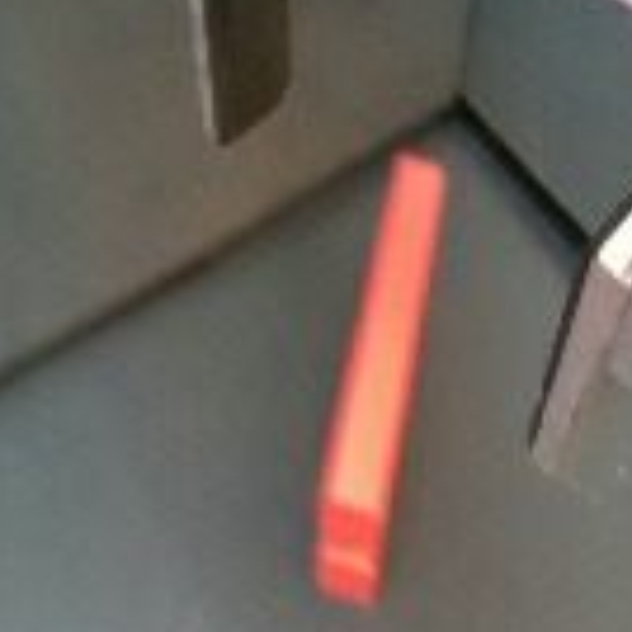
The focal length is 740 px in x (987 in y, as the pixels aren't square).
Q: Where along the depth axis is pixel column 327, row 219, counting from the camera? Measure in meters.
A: approx. 0.287 meters
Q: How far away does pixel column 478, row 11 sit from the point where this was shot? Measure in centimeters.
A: approx. 31.1 centimeters
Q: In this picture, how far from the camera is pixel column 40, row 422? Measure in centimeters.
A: approx. 23.9 centimeters
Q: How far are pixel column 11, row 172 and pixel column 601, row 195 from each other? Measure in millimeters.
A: approx. 203 millimeters
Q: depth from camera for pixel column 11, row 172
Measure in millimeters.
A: approx. 238 millimeters
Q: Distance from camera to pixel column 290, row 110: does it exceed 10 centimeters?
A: yes
